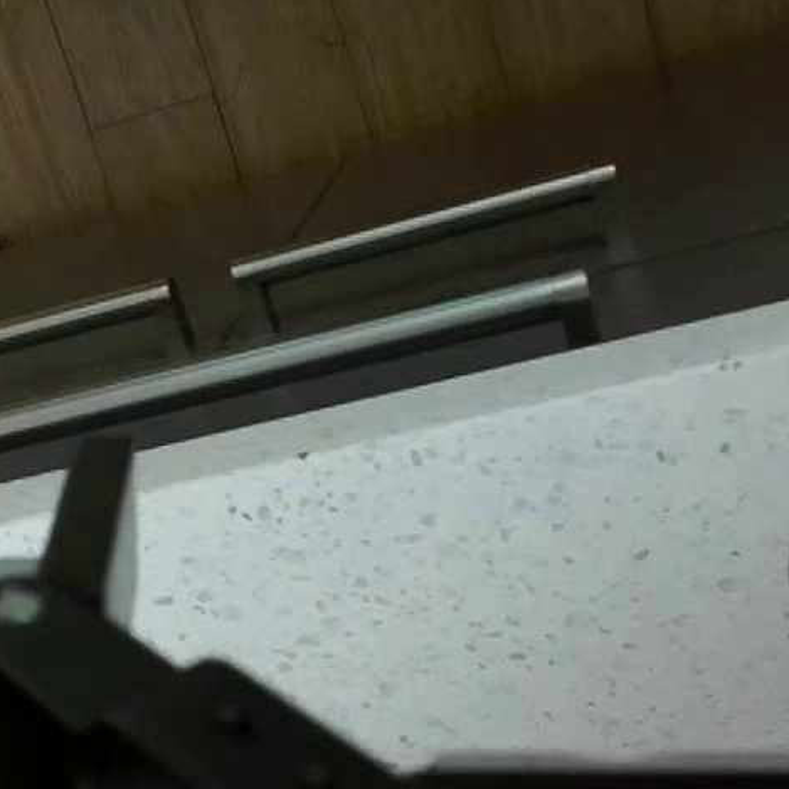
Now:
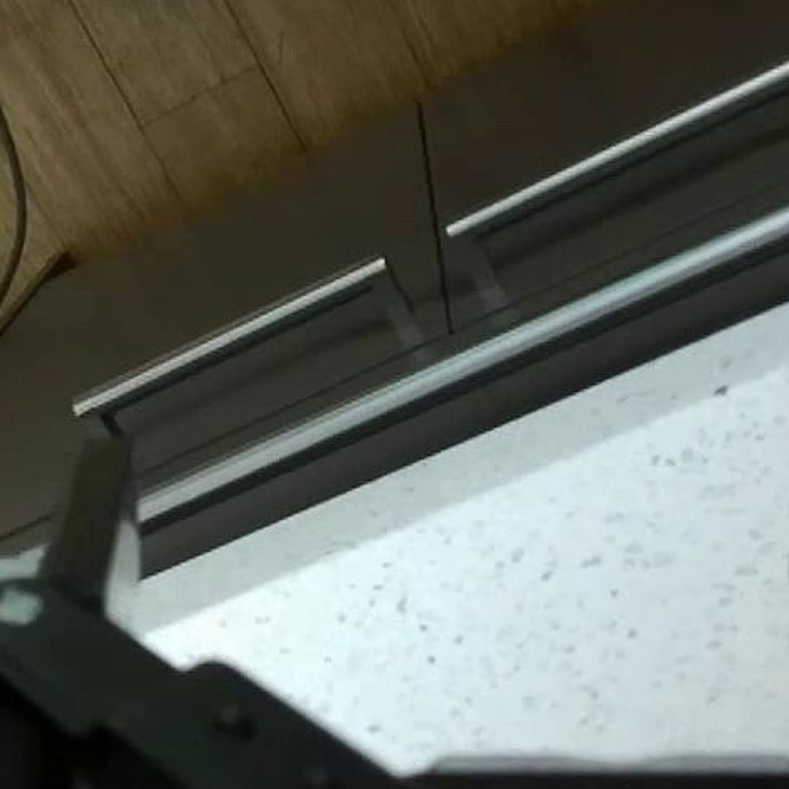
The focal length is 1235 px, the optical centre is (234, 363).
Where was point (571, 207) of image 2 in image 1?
[352, 273]
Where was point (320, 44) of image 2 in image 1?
[275, 86]
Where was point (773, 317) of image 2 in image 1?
[387, 396]
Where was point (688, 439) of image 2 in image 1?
[262, 495]
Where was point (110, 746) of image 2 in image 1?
on the gripper
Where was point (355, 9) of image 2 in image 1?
[315, 59]
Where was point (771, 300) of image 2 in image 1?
[410, 383]
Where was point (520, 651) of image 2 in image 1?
hidden
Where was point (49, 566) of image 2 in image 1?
on the gripper
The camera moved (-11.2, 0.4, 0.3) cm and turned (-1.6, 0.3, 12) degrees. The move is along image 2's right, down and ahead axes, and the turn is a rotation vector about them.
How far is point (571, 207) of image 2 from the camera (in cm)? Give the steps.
Same point in image 1: (352, 273)
Lens distortion: small
Without the rotation = (352, 273) rotated by (1.6, -0.3, -12) degrees = (321, 217)
Parallax in x = 321 - 571 = -250 px
Pixels from centre = 321 - 234 = 87 px
Depth = (focal length * move right - pixels from centre * move ahead) / parallax = (1235 * (-11.2) - 87 * 0.3) / (-250) = (-13832 - 26.1) / (-250) = -13858.1 / (-250) = 55.4 cm
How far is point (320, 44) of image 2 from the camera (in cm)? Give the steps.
Same point in image 1: (275, 86)
Lens distortion: small
Without the rotation = (275, 86) rotated by (1.6, -0.3, -12) degrees = (206, 48)
Parallax in x = 206 - 320 = -114 px
Pixels from centre = 206 - 234 = -28 px
Depth = (focal length * move right - pixels from centre * move ahead) / parallax = (1235 * (-11.2) - (-28) * 0.3) / (-114) = (-13832 - (-8.4)) / (-114) = -13823.6 / (-114) = 121.3 cm
